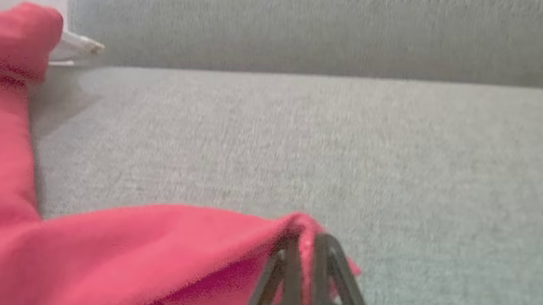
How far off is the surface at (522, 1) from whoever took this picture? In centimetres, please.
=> Approx. 33.9 centimetres.
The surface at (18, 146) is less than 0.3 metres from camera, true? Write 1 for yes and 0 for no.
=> 1
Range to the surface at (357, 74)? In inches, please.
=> Approx. 15.0 inches.
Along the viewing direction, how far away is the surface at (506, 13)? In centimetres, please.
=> Approx. 34.2 centimetres.
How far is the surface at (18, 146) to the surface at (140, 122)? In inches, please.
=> Approx. 1.9 inches.
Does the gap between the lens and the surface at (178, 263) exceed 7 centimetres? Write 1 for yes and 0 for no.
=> 1
